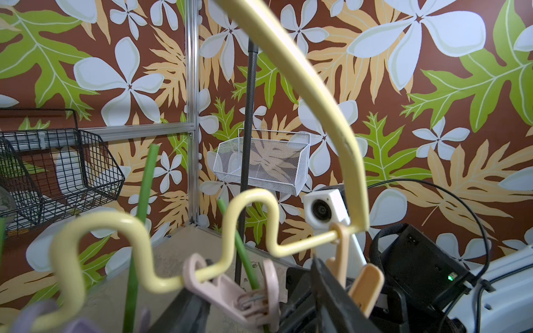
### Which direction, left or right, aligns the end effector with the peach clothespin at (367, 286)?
right

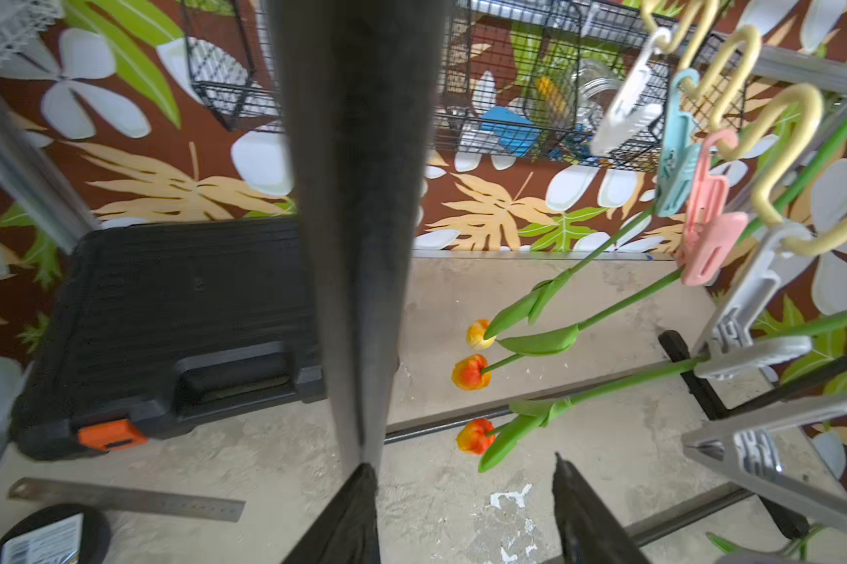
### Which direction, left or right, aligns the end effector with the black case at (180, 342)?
left

